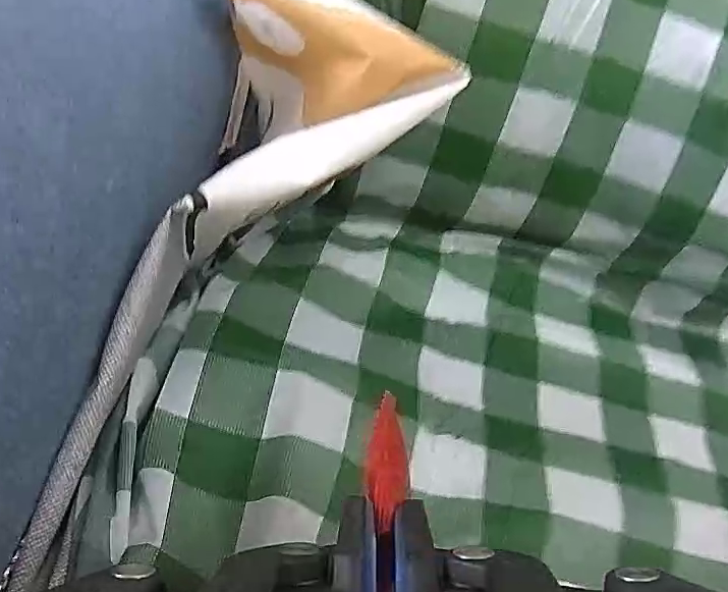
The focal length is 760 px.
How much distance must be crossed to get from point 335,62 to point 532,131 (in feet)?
0.415

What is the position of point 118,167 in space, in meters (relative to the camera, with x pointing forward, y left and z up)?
(0.217, 0.074, 0.039)

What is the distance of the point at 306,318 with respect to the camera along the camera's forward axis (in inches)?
13.47

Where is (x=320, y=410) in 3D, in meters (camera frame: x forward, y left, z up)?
(0.295, 0.017, -0.044)

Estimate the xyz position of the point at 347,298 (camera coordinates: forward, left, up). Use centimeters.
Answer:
(36.4, 0.8, -0.1)

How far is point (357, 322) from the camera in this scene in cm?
35.5

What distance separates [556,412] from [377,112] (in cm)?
16.5

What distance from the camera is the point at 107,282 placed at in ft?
0.697

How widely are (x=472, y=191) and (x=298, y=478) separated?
19.7 centimetres

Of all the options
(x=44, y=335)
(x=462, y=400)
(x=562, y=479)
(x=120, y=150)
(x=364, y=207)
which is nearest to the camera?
(x=44, y=335)

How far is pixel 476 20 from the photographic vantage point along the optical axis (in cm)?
34.3

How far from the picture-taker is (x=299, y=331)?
1.093ft

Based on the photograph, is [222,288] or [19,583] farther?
[222,288]

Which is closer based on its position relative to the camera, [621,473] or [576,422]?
[621,473]

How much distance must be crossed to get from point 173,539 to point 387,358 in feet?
0.456

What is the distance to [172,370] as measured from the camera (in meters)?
0.289

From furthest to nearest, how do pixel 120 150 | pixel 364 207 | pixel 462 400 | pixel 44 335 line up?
pixel 364 207 > pixel 462 400 > pixel 120 150 > pixel 44 335

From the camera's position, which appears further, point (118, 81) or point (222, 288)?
point (222, 288)

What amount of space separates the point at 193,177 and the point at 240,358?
0.078m

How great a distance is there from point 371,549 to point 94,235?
130mm

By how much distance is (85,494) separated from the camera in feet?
0.771

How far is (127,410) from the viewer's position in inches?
10.45

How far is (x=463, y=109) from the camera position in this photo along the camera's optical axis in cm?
36.8
